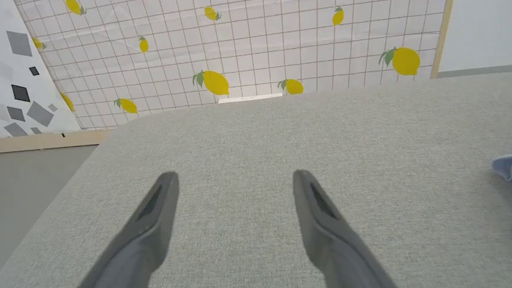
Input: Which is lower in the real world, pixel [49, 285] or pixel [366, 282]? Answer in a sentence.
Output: It's pixel [49, 285].
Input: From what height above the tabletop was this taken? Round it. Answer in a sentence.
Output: The camera is at 0.21m.
